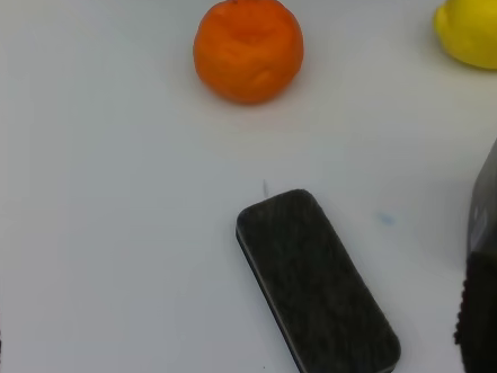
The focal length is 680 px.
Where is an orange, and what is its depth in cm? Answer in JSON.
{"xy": [248, 50], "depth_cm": 45.4}
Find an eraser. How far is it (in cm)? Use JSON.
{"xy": [314, 282], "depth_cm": 39.9}
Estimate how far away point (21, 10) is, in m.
0.57
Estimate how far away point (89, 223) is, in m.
0.44
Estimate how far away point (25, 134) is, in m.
0.49
